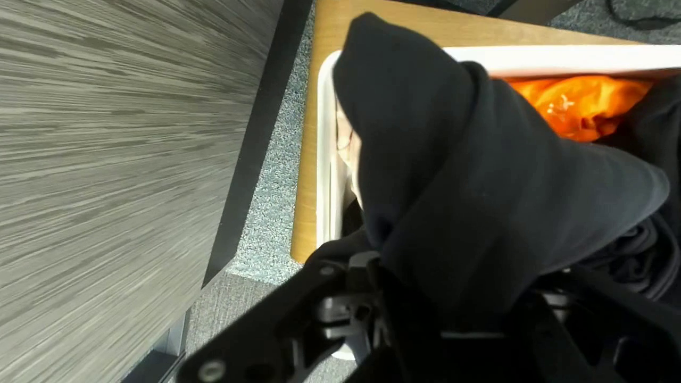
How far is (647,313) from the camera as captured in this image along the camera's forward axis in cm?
10.2

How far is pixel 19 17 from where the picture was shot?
0.294 metres

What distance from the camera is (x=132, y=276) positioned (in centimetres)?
63.4

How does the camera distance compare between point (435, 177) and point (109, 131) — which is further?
point (109, 131)

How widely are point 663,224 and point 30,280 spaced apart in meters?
0.596

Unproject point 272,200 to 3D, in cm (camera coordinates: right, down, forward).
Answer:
(-22.8, 2.2, 128.1)

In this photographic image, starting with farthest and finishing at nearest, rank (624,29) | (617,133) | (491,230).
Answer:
(624,29), (617,133), (491,230)

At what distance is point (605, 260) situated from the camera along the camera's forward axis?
1.047 feet

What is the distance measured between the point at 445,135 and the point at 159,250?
711mm

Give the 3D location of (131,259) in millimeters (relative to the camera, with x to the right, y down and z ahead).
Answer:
(-326, 102, 605)

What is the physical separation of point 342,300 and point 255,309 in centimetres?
2.7

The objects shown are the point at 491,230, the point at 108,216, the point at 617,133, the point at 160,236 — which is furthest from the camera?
the point at 160,236

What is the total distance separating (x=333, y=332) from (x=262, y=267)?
1261 millimetres

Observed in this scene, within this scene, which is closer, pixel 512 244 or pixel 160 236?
pixel 512 244

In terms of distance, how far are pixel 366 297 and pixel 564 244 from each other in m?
0.054

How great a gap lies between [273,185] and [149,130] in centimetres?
74.9

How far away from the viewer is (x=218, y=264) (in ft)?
3.778

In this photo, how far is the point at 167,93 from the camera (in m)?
0.534

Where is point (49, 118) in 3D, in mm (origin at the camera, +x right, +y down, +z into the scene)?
(-265, -68, 354)

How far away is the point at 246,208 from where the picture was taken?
1.241m

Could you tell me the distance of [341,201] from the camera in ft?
1.418

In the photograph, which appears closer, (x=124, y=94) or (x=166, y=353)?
(x=124, y=94)

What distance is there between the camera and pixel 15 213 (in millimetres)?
357
